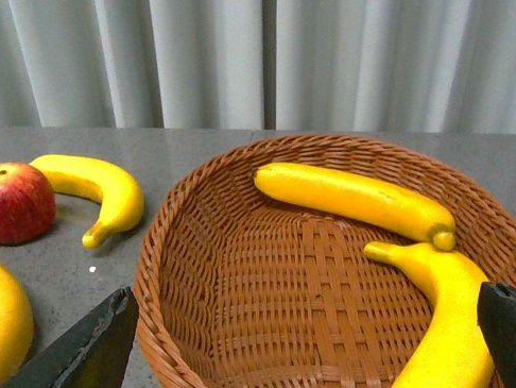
Between the basket at <277, 336> and the yellow banana at <381, 203>, my fingertips are closest to the basket.
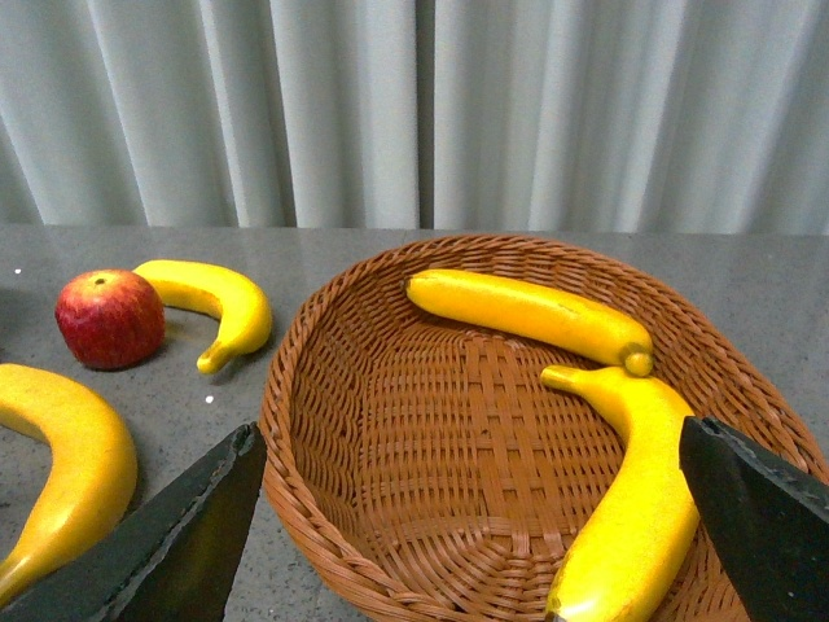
Between the apple at <108, 310> and the curved banana at <84, 498>, my fingertips are closest to the curved banana.
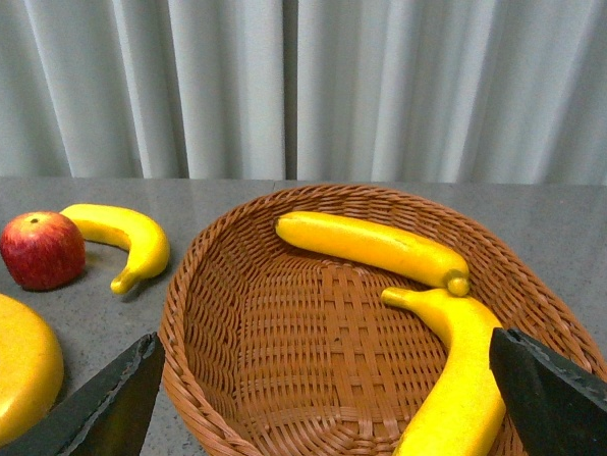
Between the apple at <42, 244> and the basket at <297, 377>, my fingertips are closest to the basket.
